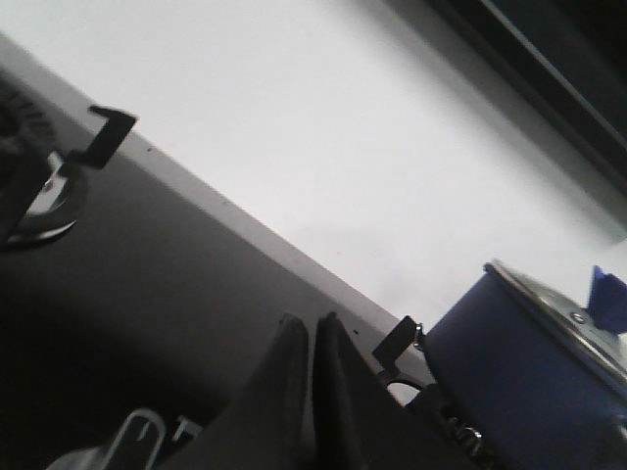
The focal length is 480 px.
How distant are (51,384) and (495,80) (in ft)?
1.71

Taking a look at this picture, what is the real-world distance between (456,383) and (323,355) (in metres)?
0.27

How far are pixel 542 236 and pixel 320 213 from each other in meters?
0.29

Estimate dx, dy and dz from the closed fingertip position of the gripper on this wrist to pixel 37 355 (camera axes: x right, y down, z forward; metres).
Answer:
(-0.121, 0.029, 0.099)

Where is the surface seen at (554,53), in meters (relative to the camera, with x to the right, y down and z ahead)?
(0.242, -0.163, 0.490)

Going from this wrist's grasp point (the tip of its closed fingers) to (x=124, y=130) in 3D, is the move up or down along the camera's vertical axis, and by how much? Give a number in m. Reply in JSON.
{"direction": "up", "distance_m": 0.096}

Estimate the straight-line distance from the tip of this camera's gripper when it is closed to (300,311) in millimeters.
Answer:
329

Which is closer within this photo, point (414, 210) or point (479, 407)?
point (479, 407)

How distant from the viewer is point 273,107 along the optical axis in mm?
539

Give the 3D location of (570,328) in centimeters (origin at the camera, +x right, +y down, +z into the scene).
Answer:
(15.4, 6.8, 29.2)

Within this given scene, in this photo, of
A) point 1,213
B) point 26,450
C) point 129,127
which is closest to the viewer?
point 26,450

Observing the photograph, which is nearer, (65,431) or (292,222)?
(65,431)

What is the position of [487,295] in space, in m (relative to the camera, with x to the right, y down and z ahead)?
(0.123, 0.057, 0.345)

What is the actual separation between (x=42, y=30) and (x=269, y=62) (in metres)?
0.23

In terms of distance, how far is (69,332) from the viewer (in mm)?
238

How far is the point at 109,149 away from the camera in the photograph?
0.37 meters

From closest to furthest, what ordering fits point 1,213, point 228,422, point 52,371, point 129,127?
point 228,422, point 52,371, point 1,213, point 129,127

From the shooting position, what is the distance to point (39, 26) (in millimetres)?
496

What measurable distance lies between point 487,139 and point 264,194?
27.3 centimetres

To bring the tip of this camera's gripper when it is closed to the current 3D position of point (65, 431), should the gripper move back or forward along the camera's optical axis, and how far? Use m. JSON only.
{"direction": "forward", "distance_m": 0.078}

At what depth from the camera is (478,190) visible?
1.963 ft

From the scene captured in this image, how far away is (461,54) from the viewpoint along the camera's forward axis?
541 mm

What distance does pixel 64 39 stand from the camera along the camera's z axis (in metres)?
0.50

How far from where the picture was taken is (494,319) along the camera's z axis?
1.079 feet

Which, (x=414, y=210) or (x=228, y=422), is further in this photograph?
(x=414, y=210)

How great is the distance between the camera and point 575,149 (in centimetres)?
59.2

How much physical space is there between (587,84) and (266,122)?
340 mm
